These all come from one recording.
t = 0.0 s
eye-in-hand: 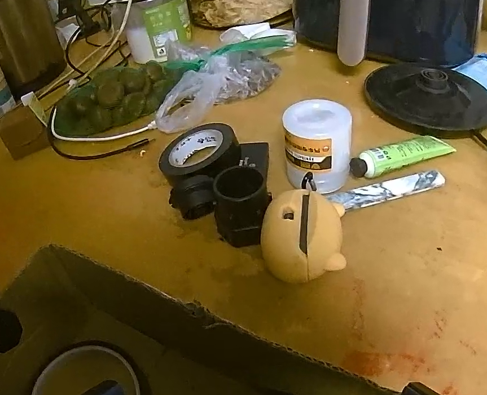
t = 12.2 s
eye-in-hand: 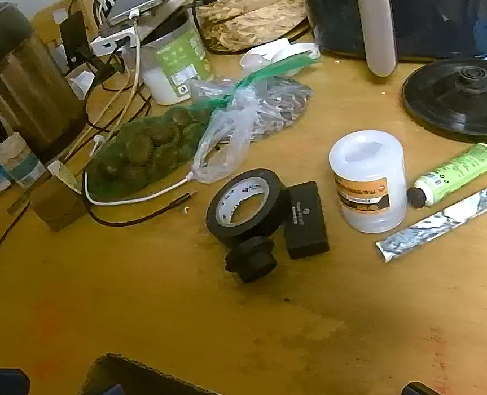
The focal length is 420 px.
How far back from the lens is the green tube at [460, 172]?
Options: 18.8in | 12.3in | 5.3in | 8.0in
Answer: 12.3in
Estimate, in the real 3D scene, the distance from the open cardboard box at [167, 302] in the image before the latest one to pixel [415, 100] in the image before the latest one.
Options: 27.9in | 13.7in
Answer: 13.7in
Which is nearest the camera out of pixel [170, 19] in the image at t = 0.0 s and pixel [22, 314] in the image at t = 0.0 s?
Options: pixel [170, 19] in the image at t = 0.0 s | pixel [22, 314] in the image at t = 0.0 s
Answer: pixel [22, 314] in the image at t = 0.0 s
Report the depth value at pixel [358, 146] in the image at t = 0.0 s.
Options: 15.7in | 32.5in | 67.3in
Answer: 15.7in
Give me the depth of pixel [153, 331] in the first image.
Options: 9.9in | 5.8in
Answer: 9.9in
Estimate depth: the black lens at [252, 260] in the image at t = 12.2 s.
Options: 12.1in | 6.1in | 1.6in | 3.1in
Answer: 12.1in
